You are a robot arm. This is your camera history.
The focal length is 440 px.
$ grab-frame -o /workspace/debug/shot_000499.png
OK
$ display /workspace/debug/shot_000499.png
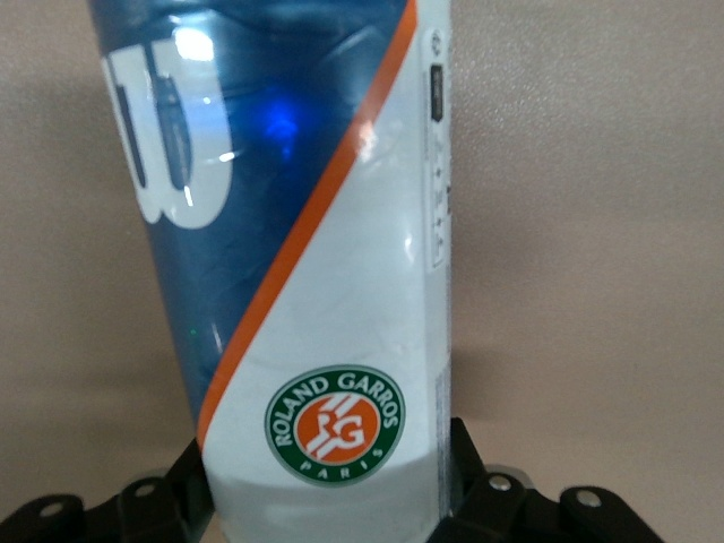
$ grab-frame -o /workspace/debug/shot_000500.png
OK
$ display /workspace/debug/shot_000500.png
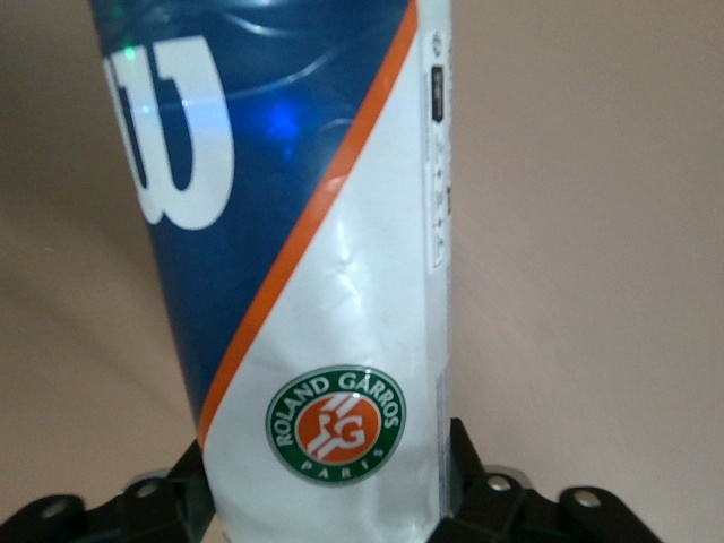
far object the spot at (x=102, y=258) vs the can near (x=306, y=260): spot at (x=102, y=258)
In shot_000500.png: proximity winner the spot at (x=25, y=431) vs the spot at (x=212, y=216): spot at (x=212, y=216)
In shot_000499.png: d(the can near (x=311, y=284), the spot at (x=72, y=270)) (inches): 5
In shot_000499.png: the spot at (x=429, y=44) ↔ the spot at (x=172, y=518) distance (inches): 4
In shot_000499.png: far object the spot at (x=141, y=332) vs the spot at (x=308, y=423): spot at (x=141, y=332)
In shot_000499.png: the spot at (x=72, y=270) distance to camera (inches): 6
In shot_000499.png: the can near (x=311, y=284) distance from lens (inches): 3
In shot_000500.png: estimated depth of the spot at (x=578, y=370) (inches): 11
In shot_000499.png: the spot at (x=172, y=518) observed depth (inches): 4
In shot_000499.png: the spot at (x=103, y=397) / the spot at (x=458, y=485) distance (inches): 5
